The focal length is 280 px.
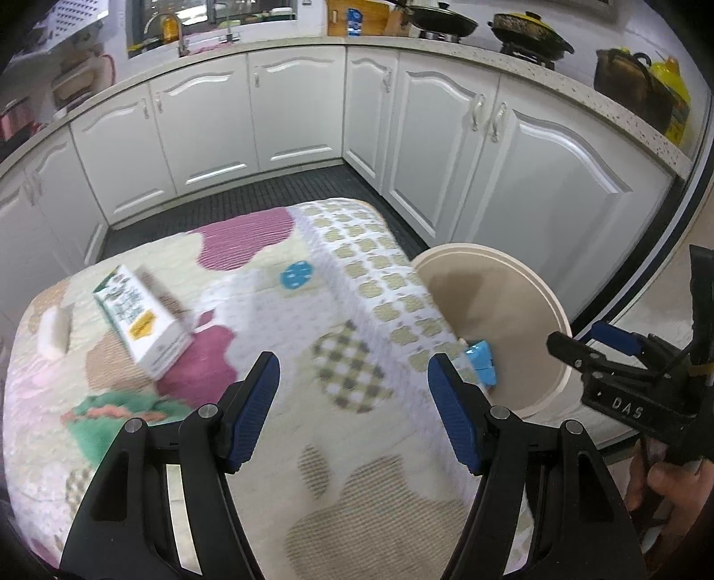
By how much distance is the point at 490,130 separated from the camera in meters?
0.53

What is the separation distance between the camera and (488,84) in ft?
1.51

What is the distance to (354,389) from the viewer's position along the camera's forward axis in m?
0.18

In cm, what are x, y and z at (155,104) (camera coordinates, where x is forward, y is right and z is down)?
(74.2, -86.2, -81.3)

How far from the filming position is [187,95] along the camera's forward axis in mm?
796

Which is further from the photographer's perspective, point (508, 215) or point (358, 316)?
point (508, 215)

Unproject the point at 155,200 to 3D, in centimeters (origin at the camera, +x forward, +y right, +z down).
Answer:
(108.8, -101.4, -46.6)

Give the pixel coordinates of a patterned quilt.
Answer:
(267,312)

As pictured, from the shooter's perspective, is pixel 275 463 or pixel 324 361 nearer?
pixel 275 463

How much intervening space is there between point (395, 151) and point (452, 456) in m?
1.03

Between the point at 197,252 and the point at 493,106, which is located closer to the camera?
the point at 197,252

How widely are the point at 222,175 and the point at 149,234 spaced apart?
0.48m

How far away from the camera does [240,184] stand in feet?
4.19

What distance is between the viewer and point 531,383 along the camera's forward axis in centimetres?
33.5

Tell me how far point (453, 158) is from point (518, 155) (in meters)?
0.24

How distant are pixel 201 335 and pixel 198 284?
5.9 cm

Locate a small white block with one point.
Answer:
[56, 335]

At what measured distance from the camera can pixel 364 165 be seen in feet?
4.01

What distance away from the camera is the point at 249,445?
0.07m
